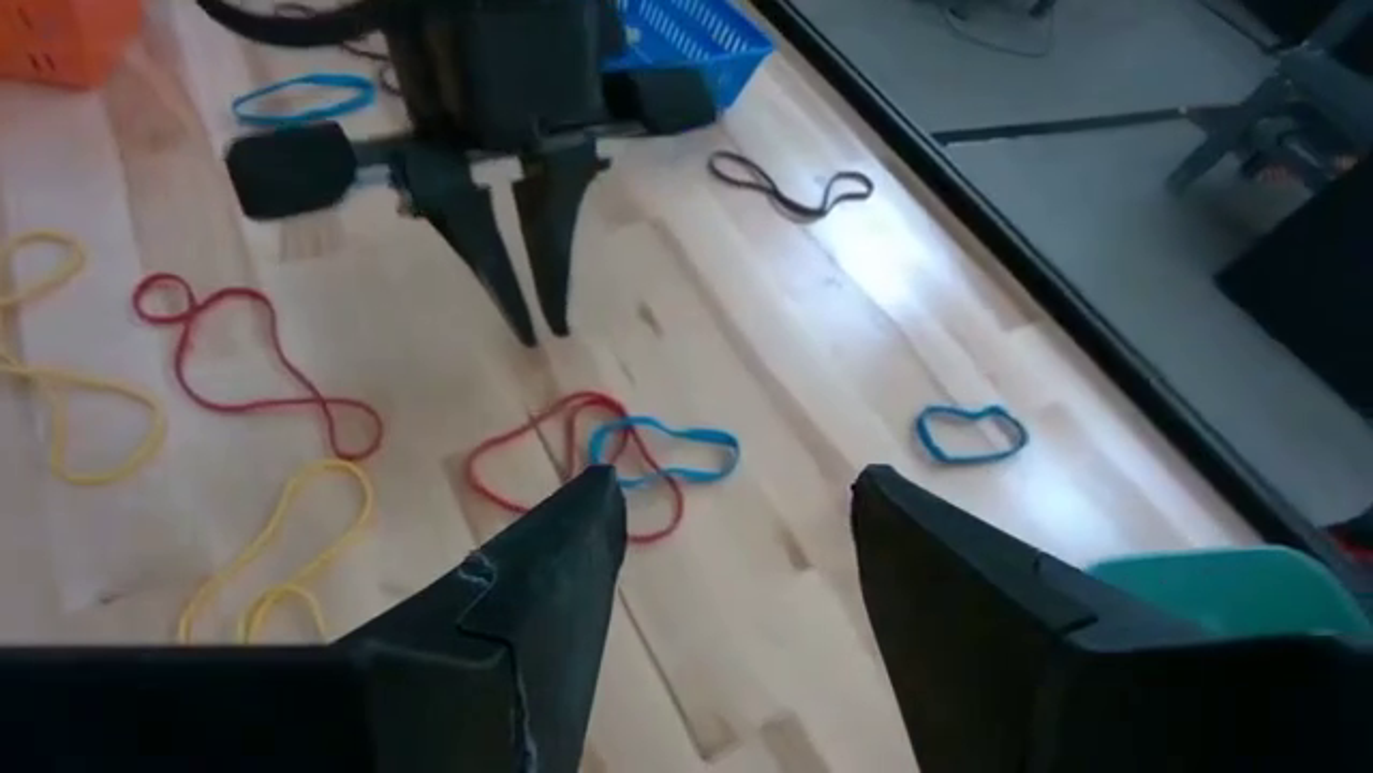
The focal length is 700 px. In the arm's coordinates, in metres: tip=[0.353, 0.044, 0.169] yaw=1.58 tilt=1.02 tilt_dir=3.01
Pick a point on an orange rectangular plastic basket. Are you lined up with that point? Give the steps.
Orange rectangular plastic basket: pixel (65, 35)
Where the gripper would land if it went straight down: (601, 728)
Gap right in the picture ≈ -0.287 m
Gap up in the picture ≈ 0.286 m
Picture right, in the arm's axes = (cos(yaw), sin(yaw)) = (cos(1.58), sin(1.58)) = (-0.009, 1.000)
Picture up, in the arm's axes = (-sin(yaw), cos(yaw)) = (-1.000, -0.009)
Move = gap right × picture right + gap up × picture up = -0.287 × (-0.009, 1.000) + 0.286 × (-1.000, -0.009) = (-0.283, -0.290) m
Goal = tip + move = (0.353, 0.044) + (-0.283, -0.290) = (0.070, -0.246) m
Distance to move = √((-0.283)² + (-0.290)²) = 0.405 m
Lined up (within 0.02 m)? 0.405 ≥ 0.02, so no
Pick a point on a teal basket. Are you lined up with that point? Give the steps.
Teal basket: pixel (1251, 591)
Where the gripper would land if it went straight down: (601, 728)
Gap right in the picture ≈ 0.302 m
Gap up in the picture ≈ 0.065 m
Picture right, in the arm's axes = (cos(yaw), sin(yaw)) = (cos(1.58), sin(1.58)) = (-0.009, 1.000)
Picture up, in the arm's axes = (-sin(yaw), cos(yaw)) = (-1.000, -0.009)
Move = gap right × picture right + gap up × picture up = 0.302 × (-0.009, 1.000) + 0.065 × (-1.000, -0.009) = (-0.068, 0.301) m
Goal = tip + move = (0.353, 0.044) + (-0.068, 0.301) = (0.285, 0.345) m
Distance to move = √((-0.068)² + 0.301²) = 0.309 m
Lined up (within 0.02 m)? 0.309 ≥ 0.02, so no
